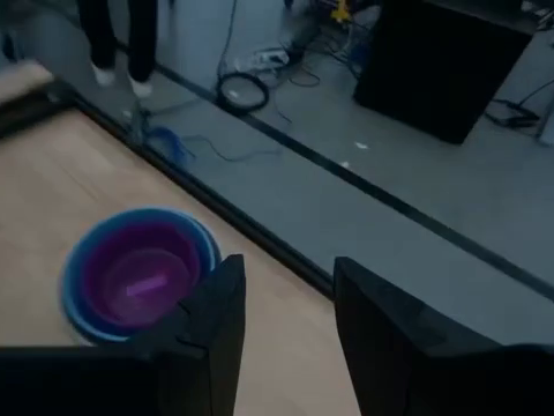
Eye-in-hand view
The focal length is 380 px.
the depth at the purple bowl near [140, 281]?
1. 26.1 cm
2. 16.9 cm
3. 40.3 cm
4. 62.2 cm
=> 3
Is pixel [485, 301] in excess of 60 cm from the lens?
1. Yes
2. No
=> 1
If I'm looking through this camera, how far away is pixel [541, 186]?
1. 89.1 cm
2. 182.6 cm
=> 2
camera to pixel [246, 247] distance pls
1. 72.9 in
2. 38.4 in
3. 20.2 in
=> 3
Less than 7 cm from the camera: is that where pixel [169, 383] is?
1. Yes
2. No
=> 1
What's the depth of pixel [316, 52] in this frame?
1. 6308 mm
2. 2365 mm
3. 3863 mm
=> 2
